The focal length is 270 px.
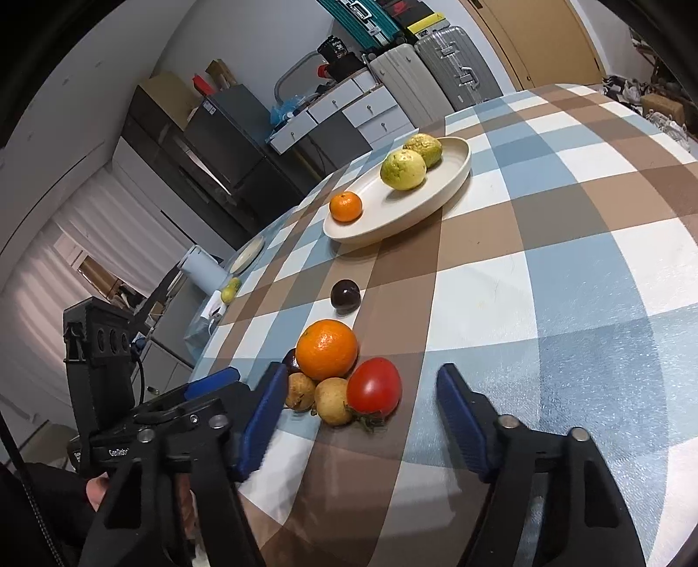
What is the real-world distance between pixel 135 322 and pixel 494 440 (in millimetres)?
1775

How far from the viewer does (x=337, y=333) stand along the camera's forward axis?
0.17 metres

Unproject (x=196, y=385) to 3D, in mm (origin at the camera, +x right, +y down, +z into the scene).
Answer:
(-156, 79, 211)

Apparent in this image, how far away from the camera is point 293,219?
1.889 ft

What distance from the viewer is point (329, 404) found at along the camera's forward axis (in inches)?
5.52

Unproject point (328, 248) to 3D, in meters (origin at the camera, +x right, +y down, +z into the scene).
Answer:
(-0.042, -0.069, 0.337)

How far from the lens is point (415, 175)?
0.27 m

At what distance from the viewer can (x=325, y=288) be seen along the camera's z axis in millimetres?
276

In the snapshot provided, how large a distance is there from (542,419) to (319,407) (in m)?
0.12

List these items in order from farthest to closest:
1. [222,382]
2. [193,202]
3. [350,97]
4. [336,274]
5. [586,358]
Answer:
[193,202] > [350,97] > [336,274] > [222,382] > [586,358]

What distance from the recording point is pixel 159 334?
3.355 feet

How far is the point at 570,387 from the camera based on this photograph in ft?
0.29

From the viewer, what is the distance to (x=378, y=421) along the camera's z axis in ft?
0.42

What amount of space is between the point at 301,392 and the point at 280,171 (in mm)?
2169

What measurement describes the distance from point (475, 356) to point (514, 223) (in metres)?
0.11

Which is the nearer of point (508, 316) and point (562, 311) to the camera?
point (562, 311)

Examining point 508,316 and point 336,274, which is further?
point 336,274
